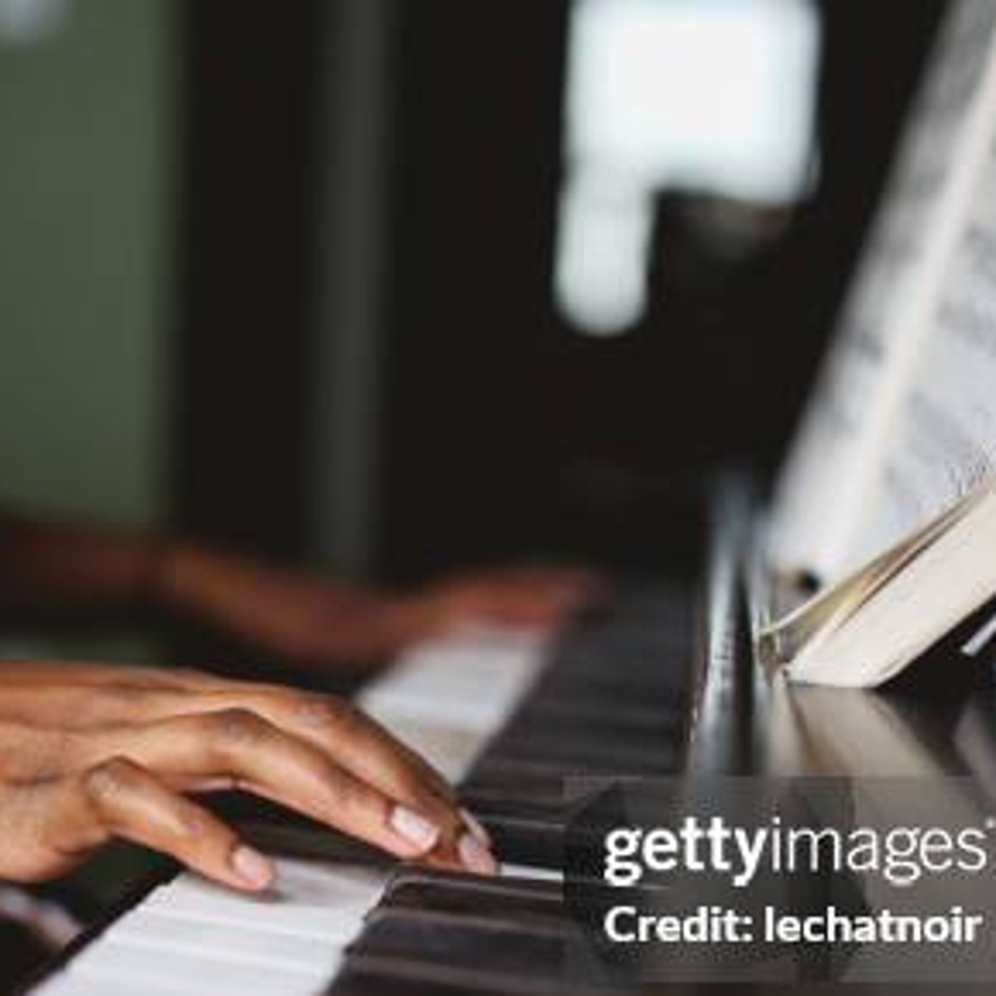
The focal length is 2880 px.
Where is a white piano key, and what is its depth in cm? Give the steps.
Pixel: (200, 970)
Edges: (80, 956), (327, 980)
Apparent span = √((327 − 80)² + (980 − 956)²) = 248 px
True span ≈ 5.7 cm
Distance from the camera = focal length × true span ÷ apparent span = 2880 × 5.7 ÷ 248 = 66.2 cm
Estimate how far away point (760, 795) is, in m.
0.700
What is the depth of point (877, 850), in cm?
68.7
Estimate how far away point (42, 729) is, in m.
0.744
